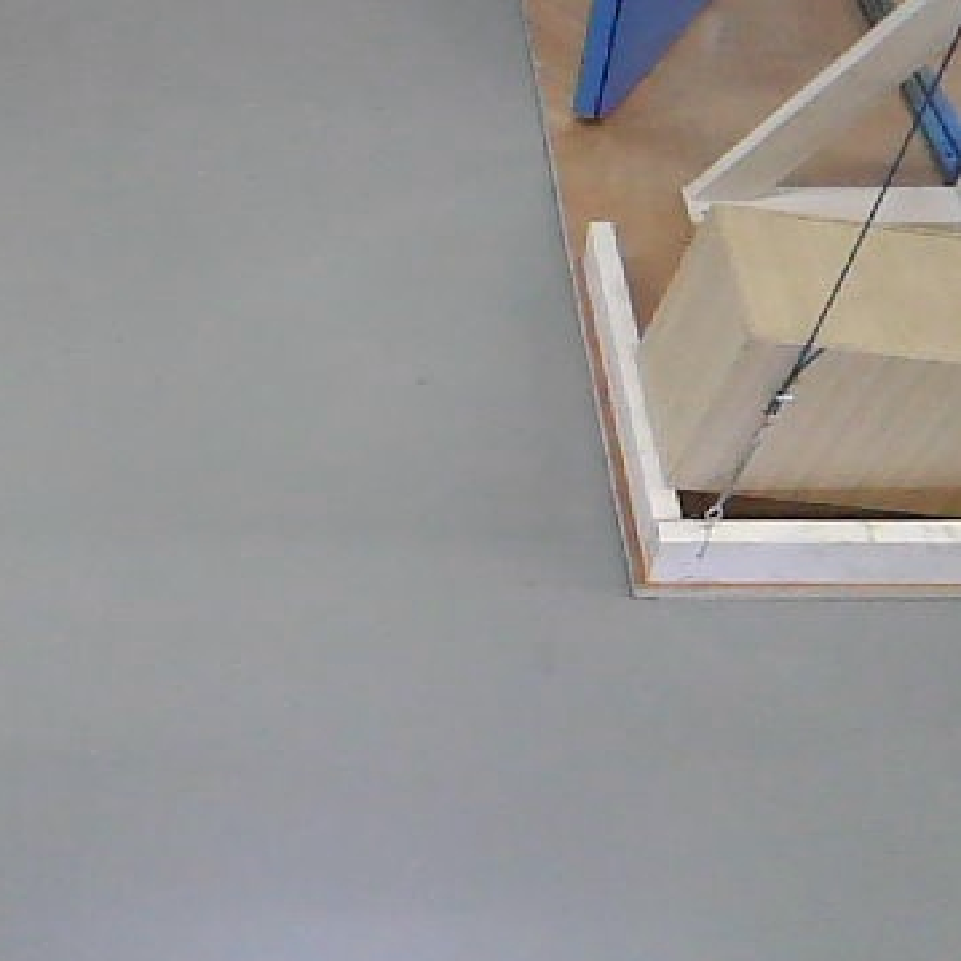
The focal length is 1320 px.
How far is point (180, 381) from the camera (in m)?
1.759
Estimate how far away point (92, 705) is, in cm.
145.3
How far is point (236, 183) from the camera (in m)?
2.028
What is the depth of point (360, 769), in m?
1.390
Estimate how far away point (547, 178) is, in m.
2.023
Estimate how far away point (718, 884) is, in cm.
132.0
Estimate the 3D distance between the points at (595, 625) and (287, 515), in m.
0.392
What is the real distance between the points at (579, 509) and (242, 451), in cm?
43.0
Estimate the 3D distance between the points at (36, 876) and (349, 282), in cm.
92.7
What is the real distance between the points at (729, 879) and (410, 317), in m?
0.859
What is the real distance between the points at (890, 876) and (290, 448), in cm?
83.1
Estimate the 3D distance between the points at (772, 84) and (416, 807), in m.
1.434
